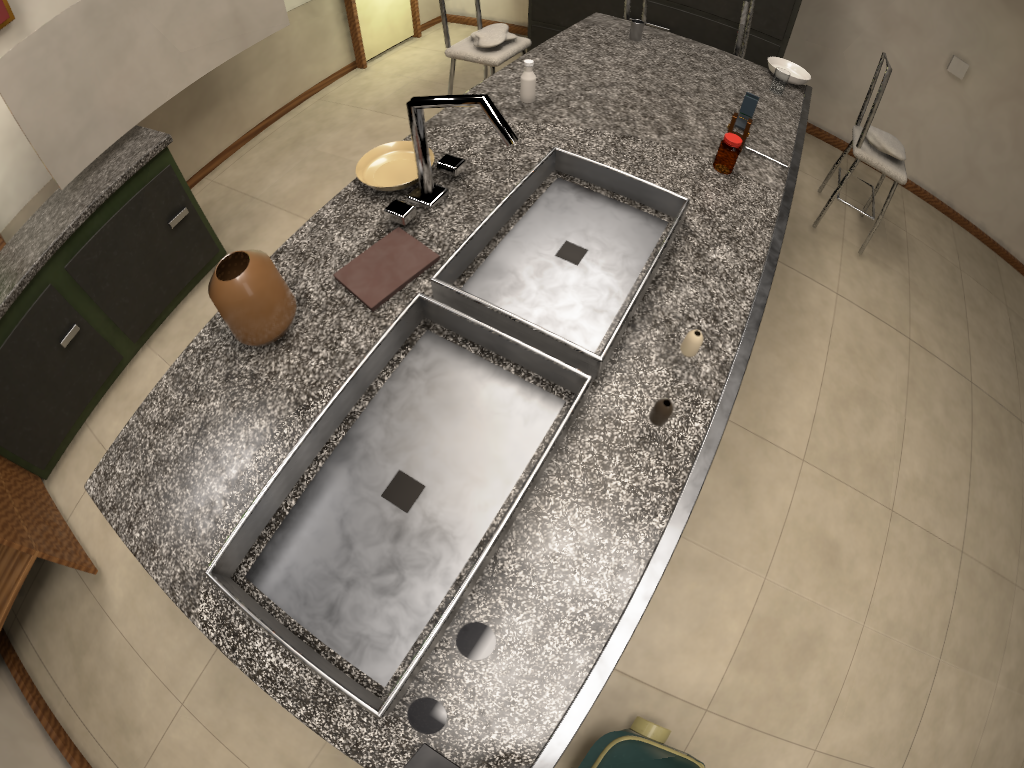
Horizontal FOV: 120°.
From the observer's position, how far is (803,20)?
2.671 meters

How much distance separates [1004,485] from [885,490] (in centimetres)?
115.7

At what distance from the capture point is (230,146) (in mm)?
3092

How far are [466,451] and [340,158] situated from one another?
284.2cm

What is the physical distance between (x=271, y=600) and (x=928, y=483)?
2.912 m

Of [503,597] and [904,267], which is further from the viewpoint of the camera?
[904,267]

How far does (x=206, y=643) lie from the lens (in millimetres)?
1587

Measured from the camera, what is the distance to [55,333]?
166.1 centimetres

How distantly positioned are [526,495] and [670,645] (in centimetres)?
121.8

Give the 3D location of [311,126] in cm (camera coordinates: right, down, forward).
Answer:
(-157.5, -202.3, 326.6)

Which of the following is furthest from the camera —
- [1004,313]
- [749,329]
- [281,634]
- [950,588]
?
[1004,313]

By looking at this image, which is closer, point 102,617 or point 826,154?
point 102,617

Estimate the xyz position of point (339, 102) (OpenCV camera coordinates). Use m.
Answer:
(-1.432, -2.336, 3.436)

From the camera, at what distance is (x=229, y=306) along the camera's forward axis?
1009mm

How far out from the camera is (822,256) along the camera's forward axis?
263.5cm

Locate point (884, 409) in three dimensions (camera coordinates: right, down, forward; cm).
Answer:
(201.7, 13.8, 212.1)

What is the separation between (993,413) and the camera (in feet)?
6.881

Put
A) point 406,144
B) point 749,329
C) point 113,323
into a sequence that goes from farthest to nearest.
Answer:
point 113,323
point 406,144
point 749,329

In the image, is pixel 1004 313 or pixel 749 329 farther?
pixel 1004 313

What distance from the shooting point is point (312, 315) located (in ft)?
3.972

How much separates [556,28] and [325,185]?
7.300 ft

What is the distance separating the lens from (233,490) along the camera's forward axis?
981 mm

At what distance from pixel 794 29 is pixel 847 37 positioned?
0.454m
